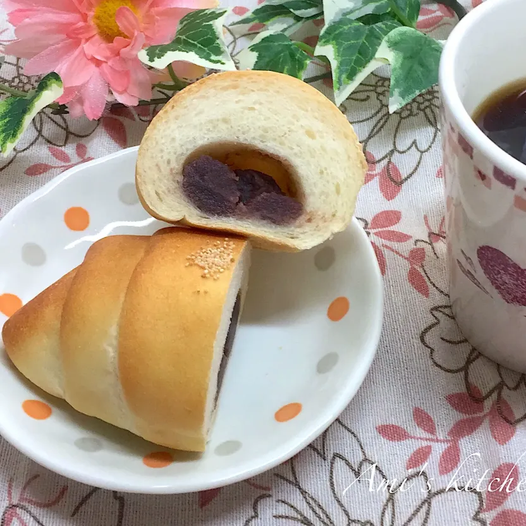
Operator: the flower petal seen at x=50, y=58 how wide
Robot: 0.9 centimeters wide.
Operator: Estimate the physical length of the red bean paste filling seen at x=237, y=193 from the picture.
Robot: 4.4 centimeters, roughly.
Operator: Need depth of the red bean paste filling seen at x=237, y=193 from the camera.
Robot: Close to 33.2 centimeters.
